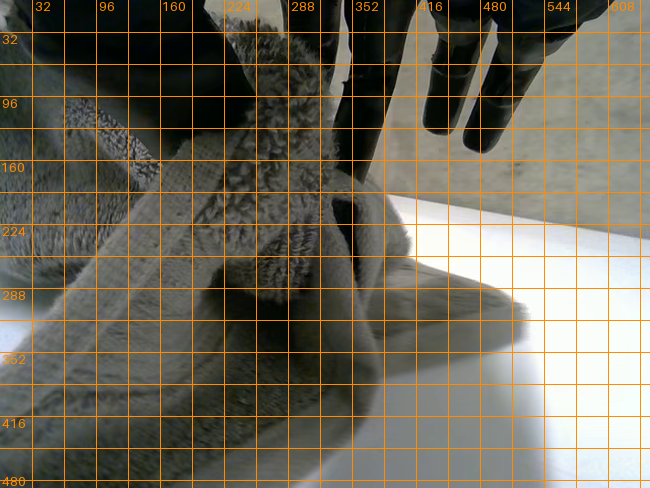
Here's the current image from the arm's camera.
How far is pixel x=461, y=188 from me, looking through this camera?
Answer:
Close to 0.643 meters.
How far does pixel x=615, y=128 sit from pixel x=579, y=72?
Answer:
That's roughly 0.091 meters.
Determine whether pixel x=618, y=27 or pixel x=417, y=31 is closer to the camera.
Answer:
pixel x=618, y=27
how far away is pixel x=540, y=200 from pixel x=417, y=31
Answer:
approx 0.322 meters
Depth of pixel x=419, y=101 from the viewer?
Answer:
Estimated at 0.643 meters.
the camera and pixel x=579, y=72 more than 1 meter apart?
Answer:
nope
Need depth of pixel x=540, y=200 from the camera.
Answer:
Close to 0.595 meters.
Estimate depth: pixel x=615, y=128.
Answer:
0.537 meters from the camera.
